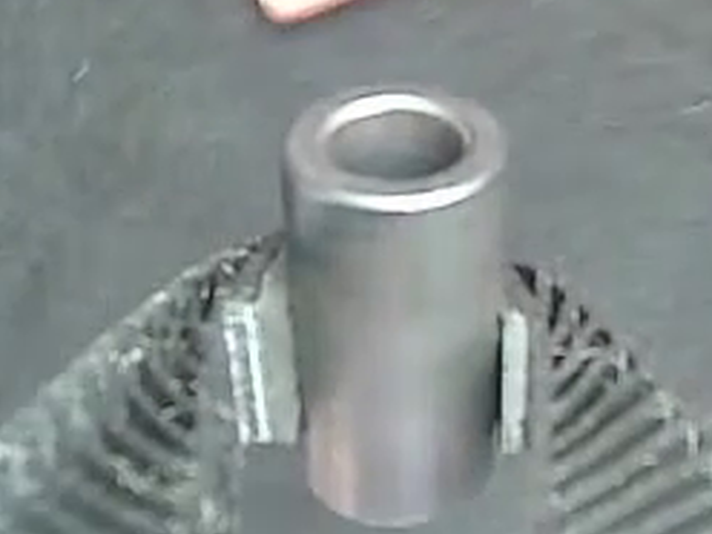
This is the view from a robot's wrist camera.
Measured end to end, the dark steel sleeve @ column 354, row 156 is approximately four centimetres.
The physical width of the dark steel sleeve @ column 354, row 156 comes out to two centimetres.
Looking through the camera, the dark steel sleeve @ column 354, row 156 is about twelve centimetres away.
